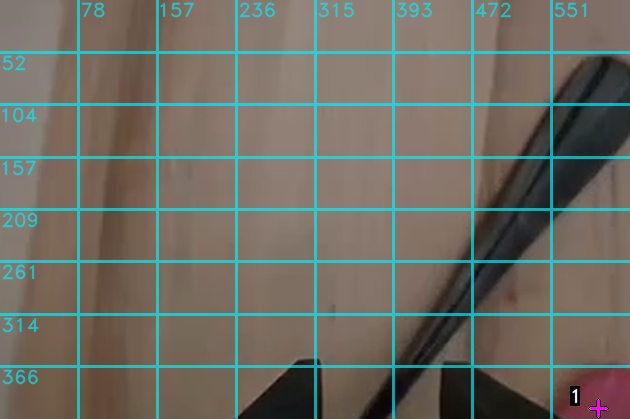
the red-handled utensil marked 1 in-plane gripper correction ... 5 centimetres right, then 2 centimetres down.
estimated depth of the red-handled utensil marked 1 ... 14 centimetres.
